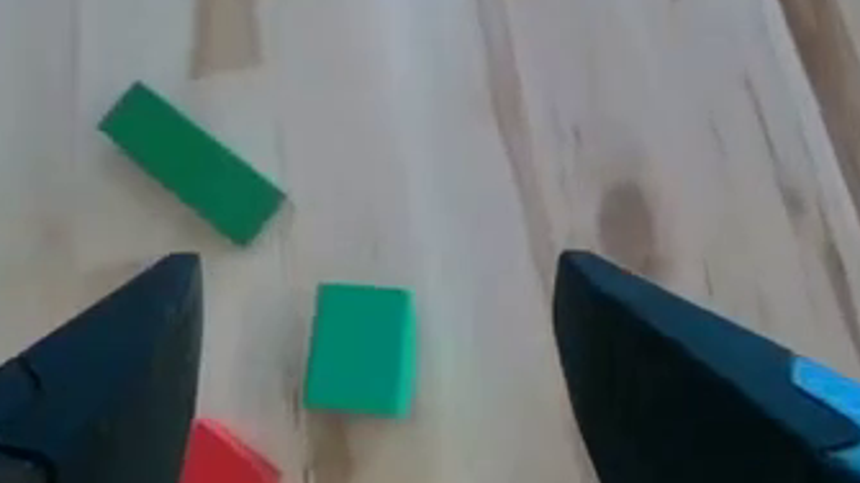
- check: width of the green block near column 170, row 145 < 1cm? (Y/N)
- N
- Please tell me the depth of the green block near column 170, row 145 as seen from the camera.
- Its depth is about 30.9cm.
